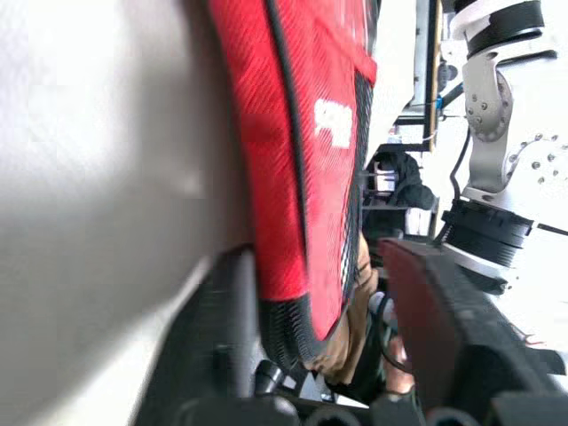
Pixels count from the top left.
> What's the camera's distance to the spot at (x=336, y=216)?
About 0.158 m.
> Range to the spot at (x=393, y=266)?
About 0.111 m.
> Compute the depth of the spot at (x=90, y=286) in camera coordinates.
About 0.092 m.
